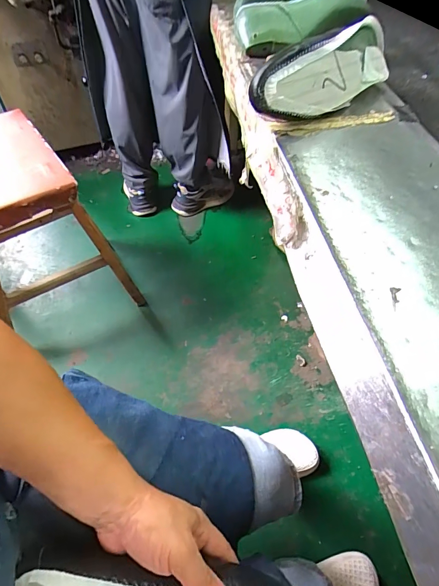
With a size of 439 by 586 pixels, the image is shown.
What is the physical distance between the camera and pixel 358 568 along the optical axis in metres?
0.724

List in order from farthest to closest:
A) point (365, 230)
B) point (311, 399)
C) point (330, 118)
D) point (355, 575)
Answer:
point (311, 399) > point (355, 575) > point (330, 118) > point (365, 230)

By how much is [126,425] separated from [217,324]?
739mm

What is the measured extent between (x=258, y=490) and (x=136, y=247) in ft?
3.531

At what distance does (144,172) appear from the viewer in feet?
4.392

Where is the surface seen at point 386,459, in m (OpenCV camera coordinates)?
(0.127, 0.127, 0.276)

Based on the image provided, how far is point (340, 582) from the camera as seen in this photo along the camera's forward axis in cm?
71.3

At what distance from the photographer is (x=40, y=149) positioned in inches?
31.97

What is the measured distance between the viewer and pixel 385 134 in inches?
20.51

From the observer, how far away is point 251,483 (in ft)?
1.326

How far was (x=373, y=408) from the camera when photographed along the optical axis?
292mm

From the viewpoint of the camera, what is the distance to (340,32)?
1.710 feet

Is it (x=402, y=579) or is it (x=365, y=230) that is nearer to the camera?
(x=365, y=230)

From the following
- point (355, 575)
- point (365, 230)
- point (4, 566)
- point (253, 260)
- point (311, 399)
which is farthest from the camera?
point (253, 260)

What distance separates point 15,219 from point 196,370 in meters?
0.596

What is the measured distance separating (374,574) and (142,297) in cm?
89.2

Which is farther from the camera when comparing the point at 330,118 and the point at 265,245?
the point at 265,245

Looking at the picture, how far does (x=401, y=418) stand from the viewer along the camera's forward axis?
271 mm

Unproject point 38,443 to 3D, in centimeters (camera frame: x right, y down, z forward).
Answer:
(-15.0, 12.4, 29.9)

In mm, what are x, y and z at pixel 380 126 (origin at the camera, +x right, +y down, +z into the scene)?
(240, -249, 540)

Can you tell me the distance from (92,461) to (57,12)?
1.438 metres

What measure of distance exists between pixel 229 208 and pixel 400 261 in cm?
118.1

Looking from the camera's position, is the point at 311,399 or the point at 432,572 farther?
the point at 311,399
